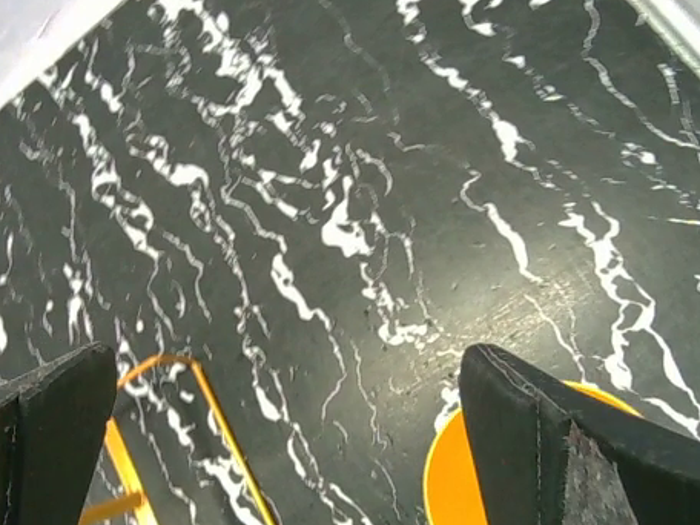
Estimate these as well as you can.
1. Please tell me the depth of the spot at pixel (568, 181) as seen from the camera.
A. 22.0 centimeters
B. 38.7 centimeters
B
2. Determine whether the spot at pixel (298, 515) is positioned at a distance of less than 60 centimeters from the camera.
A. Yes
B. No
A
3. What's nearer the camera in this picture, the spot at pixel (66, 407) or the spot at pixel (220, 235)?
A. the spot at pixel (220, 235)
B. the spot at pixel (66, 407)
B
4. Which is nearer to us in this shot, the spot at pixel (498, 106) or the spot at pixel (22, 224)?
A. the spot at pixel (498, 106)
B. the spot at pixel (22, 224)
A
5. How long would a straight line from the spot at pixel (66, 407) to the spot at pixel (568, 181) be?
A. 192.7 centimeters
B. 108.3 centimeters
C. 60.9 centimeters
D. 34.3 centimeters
D
